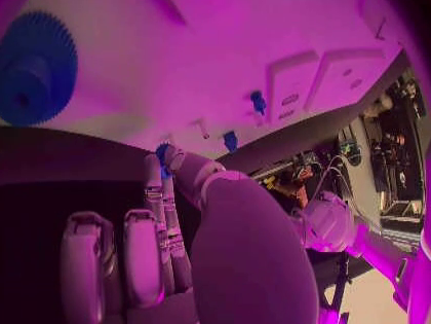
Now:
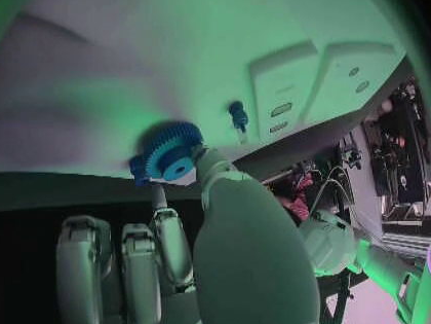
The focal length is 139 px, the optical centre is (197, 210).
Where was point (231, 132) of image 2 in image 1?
[249, 116]
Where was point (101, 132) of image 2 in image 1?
[152, 102]
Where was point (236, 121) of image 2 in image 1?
[256, 106]
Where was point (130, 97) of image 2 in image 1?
[185, 76]
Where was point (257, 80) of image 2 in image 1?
[274, 76]
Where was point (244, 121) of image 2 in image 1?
[263, 106]
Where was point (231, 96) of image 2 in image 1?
[254, 86]
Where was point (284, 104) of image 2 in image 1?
[293, 95]
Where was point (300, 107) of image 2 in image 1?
[304, 98]
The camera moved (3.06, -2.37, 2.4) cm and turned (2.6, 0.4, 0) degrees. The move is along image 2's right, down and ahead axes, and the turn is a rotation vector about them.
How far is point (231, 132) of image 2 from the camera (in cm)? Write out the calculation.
Same point in image 1: (249, 116)
Lens distortion: too large to triangulate
Depth by eye ≈ 14.8 cm
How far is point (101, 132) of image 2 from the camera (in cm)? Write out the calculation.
Same point in image 1: (152, 102)
Lens distortion: too large to triangulate
Depth by eye ≈ 8.1 cm
